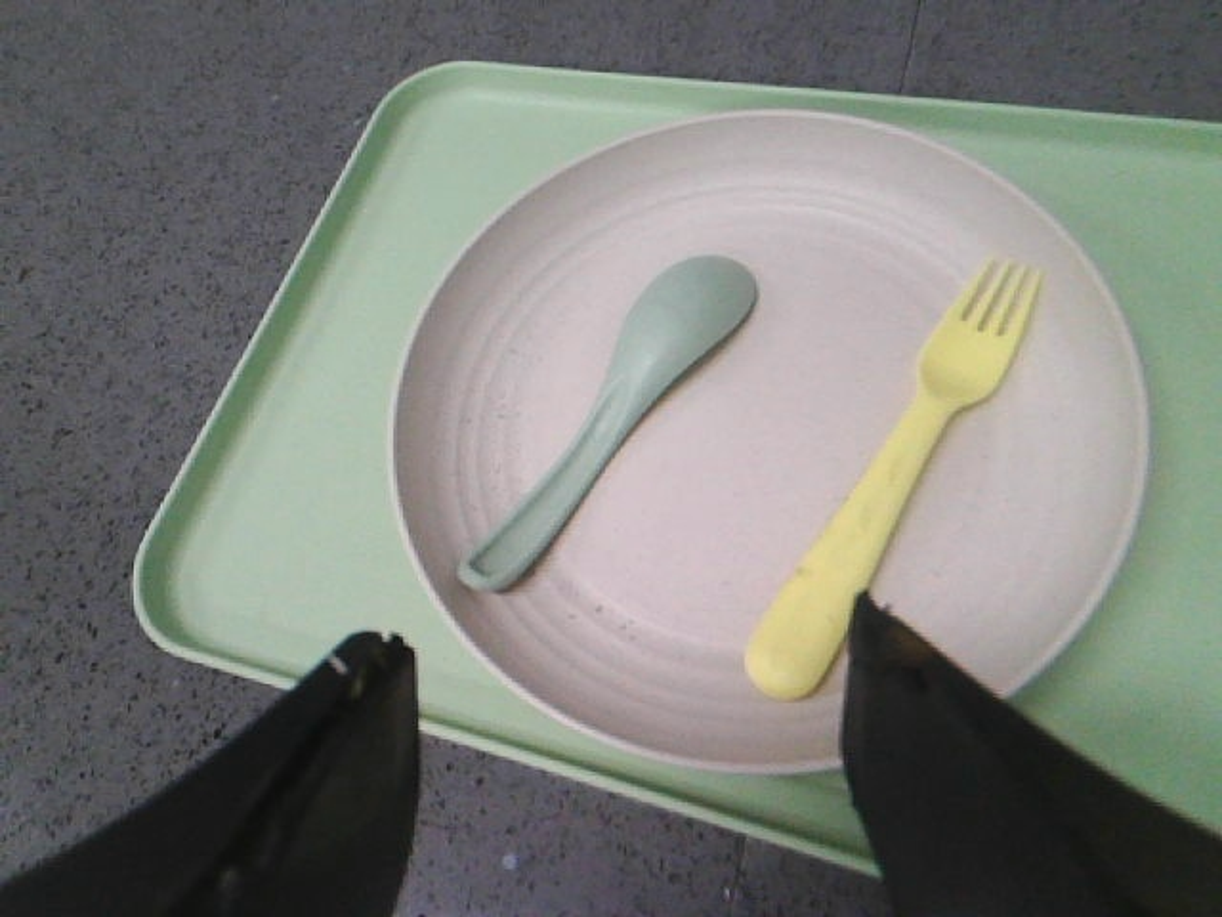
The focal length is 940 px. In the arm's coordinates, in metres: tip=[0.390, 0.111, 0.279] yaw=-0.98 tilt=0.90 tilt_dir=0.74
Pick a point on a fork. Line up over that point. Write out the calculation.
Fork: at (795, 640)
Spot straight below the gripper: (741, 855)
Error right in the picture ≈ 0.021 m
Error up in the picture ≈ 0.053 m
Picture right, in the arm's axes = (cos(yaw), sin(yaw)) = (cos(-0.98), sin(-0.98)) = (0.557, -0.830)
Picture up, in the arm's axes = (-sin(yaw), cos(yaw)) = (0.830, 0.557)
Move = error right × picture right + error up × picture up = 0.021 × (0.557, -0.830) + 0.053 × (0.830, 0.557) = (0.056, 0.012) m
Goal = tip + move = (0.390, 0.111) + (0.056, 0.012) = (0.446, 0.123) m
Distance to move = √(0.056² + 0.012²) = 0.057 m
Lined up before the move (within 0.02 m)? 0.057 ≥ 0.02, so no
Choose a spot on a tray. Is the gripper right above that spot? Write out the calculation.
Tray: at (273, 554)
Spot straight below the gripper: (741, 855)
Error right in the picture ≈ -0.150 m
Error up in the picture ≈ 0.097 m
Picture right, in the arm's axes = (cos(yaw), sin(yaw)) = (cos(-0.98), sin(-0.98)) = (0.557, -0.830)
Picture up, in the arm's axes = (-sin(yaw), cos(yaw)) = (0.830, 0.557)
Move = error right × picture right + error up × picture up = -0.150 × (0.557, -0.830) + 0.097 × (0.830, 0.557) = (-0.003, 0.179) m
Goal = tip + move = (0.390, 0.111) + (-0.003, 0.179) = (0.387, 0.290) m
Distance to move = √((-0.003)² + 0.179²) = 0.179 m
Lined up (within 0.02 m)? 0.179 ≥ 0.02, so no
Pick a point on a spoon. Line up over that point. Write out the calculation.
Spoon: at (701, 297)
Spot straight below the gripper: (741, 855)
Error right in the picture ≈ 0.003 m
Error up in the picture ≈ 0.171 m
Picture right, in the arm's axes = (cos(yaw), sin(yaw)) = (cos(-0.98), sin(-0.98)) = (0.557, -0.830)
Picture up, in the arm's axes = (-sin(yaw), cos(yaw)) = (0.830, 0.557)
Move = error right × picture right + error up × picture up = 0.003 × (0.557, -0.830) + 0.171 × (0.830, 0.557) = (0.144, 0.093) m
Goal = tip + move = (0.390, 0.111) + (0.144, 0.093) = (0.534, 0.204) m
Distance to move = √(0.144² + 0.093²) = 0.171 m
Lined up before the move (within 0.02 m)? 0.171 ≥ 0.02, so no
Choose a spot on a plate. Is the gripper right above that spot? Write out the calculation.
Plate: at (860, 220)
Spot straight below the gripper: (741, 855)
Error right in the picture ≈ 0.060 m
Error up in the picture ≈ 0.203 m
Picture right, in the arm's axes = (cos(yaw), sin(yaw)) = (cos(-0.98), sin(-0.98)) = (0.557, -0.830)
Picture up, in the arm's axes = (-sin(yaw), cos(yaw)) = (0.830, 0.557)
Move = error right × picture right + error up × picture up = 0.060 × (0.557, -0.830) + 0.203 × (0.830, 0.557) = (0.202, 0.063) m
Goal = tip + move = (0.390, 0.111) + (0.202, 0.063) = (0.592, 0.174) m
Distance to move = √(0.202² + 0.063²) = 0.212 m
Lined up (within 0.02 m)? 0.212 ≥ 0.02, so no
